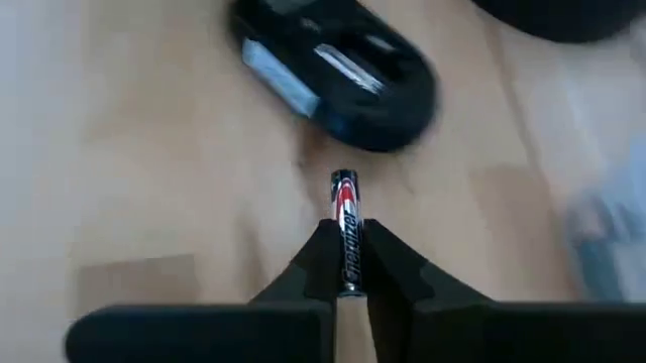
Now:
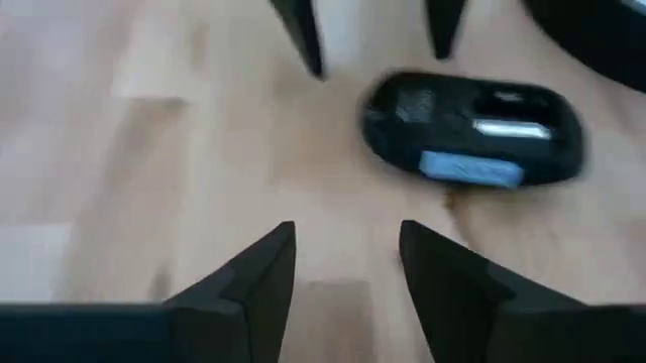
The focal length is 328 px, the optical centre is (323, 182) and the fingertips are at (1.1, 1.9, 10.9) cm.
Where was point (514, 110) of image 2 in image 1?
[371, 56]
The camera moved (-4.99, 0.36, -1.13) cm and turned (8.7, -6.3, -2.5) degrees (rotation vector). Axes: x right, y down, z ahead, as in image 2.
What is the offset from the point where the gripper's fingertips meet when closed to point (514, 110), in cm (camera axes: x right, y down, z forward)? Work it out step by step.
Same point in image 1: (371, 56)
Lens distortion: small
Without the rotation = (371, 56) rotated by (-8.7, 6.3, 2.5) degrees = (410, 111)
Shift in x = 410 - 514 = -104 px
Pixels from centre = 410 - 323 = 87 px
Depth = (focal length × move right - pixels from centre × move ahead) / shift = (328 × (-4.99) - 87 × (-1.13)) / (-104) = (-1636.72 - (-98.31)) / (-104) = -1538.41 / (-104) = 14.8 cm
Right of the camera = (x - centre x) × depth / focal length = (514 - 323) × 14.8 / 328 = 8.6 cm
Down from the camera = (y - centre y) × depth / focal length = (110 - 182) × 14.8 / 328 = -3.2 cm
Offset = (right, down, depth) - fingertips = (8.6, -3.2, 14.8) - (1.1, 1.9, 10.9) = (7.5, -5.1, 3.9) cm
Would the fingertips close on that exact spot? no
